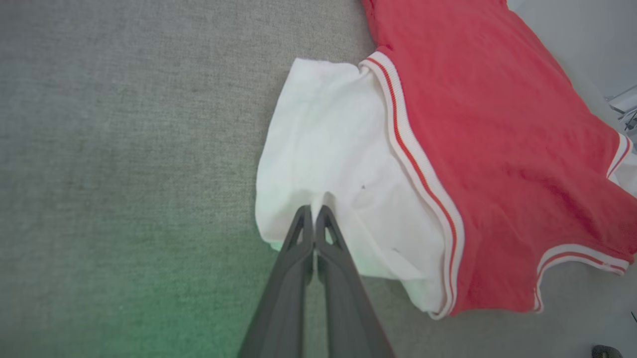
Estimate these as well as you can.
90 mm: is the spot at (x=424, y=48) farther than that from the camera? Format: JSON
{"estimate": true}
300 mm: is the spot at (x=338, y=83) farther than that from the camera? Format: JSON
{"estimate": false}
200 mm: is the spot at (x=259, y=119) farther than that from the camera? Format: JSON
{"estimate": false}
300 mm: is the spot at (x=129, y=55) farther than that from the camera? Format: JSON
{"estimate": false}
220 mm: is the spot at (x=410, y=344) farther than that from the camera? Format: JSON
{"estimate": false}
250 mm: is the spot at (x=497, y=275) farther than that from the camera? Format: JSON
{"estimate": false}
